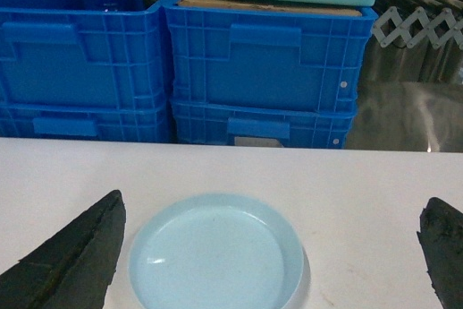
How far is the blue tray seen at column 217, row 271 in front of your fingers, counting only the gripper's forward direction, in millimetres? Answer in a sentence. Looking down the gripper's axis, the fingertips are behind the blue tray seen at column 217, row 271 by 171 mm.
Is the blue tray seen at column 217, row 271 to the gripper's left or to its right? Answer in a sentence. Relative to my fingers, the blue tray seen at column 217, row 271 is on my left.
